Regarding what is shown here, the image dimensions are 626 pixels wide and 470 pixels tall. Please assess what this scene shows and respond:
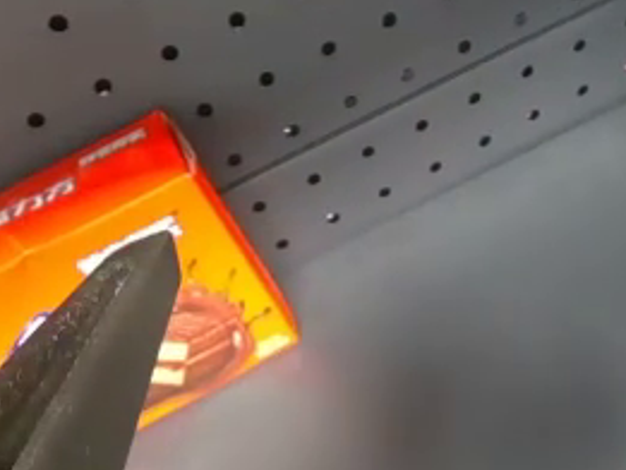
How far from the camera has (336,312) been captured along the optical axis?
0.320m

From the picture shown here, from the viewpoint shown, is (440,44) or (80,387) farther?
(440,44)

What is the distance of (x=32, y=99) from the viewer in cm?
25.7

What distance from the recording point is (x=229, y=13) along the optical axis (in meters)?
0.261

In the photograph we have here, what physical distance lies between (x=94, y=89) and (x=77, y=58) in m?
0.012

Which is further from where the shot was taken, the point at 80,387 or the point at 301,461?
the point at 301,461

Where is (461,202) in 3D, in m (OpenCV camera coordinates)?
(0.065, -0.014, 0.339)

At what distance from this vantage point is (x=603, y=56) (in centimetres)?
32.4

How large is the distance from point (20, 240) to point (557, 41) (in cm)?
20.9

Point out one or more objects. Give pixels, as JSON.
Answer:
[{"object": "orange snack box", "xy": [8, 327]}]

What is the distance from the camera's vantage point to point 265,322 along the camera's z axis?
29.8 centimetres

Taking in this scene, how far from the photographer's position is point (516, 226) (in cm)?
32.2

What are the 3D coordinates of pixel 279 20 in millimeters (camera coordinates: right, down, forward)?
(-9, -69, 269)

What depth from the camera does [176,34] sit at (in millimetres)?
260

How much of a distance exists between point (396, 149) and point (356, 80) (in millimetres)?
38

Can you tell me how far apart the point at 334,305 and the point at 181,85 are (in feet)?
0.348

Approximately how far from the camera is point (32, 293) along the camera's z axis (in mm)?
250
